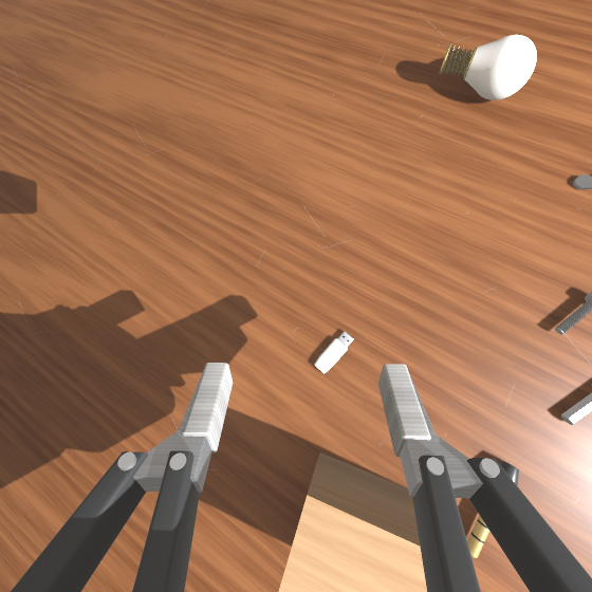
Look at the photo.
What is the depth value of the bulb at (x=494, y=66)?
17.9 centimetres

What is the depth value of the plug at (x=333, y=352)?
18.7 centimetres

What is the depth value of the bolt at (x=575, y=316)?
16.5 centimetres

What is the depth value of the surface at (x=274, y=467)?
18.6 centimetres

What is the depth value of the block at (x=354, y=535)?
12.2 centimetres

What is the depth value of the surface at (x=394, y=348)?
18.6 centimetres

